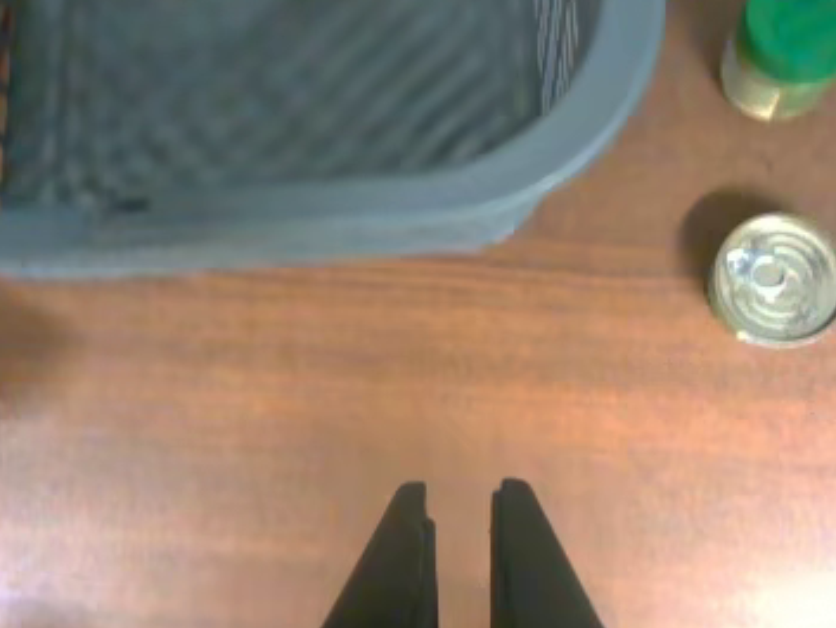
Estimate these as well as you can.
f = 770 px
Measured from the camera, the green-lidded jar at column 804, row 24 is 0.417 meters away.
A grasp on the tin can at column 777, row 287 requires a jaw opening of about 0.074 meters.
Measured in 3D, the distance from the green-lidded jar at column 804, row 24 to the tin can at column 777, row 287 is 0.148 meters.
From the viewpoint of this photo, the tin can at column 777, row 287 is 0.444 meters away.
